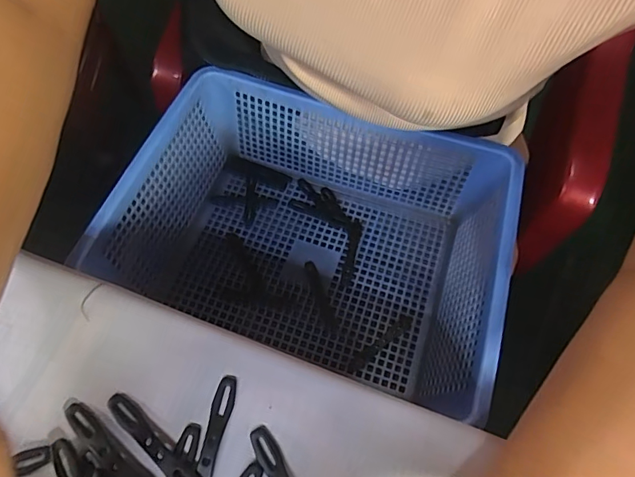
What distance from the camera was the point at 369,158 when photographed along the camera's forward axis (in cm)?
42.6

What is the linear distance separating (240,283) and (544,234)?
303 millimetres

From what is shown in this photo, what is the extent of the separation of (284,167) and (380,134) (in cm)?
11.9

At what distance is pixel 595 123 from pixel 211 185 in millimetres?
390

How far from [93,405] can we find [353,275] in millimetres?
256

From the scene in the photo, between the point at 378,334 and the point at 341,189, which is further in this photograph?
the point at 341,189

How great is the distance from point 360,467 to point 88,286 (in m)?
0.175

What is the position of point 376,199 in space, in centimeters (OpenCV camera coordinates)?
(6.1, -4.0, 46.6)

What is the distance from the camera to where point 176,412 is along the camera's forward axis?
0.749ft

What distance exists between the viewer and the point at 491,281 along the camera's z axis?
33.3 centimetres

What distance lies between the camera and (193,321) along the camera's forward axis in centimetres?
24.7

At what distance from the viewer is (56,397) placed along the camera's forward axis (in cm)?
22.9

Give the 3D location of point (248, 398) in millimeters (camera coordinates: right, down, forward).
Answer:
(-35, 82, 231)

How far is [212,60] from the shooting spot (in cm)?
40.5

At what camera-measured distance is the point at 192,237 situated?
44.6 centimetres

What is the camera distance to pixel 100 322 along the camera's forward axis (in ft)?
0.804

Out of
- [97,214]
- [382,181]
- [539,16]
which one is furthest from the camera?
[382,181]

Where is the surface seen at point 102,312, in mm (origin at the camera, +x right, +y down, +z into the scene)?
(-118, 41, 247)

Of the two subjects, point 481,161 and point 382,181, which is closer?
point 481,161

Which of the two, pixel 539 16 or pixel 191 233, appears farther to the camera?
pixel 191 233

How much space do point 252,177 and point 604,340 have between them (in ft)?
1.156

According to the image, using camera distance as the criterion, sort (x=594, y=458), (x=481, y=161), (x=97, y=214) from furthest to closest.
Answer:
(x=481, y=161)
(x=97, y=214)
(x=594, y=458)

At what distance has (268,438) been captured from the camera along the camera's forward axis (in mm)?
223
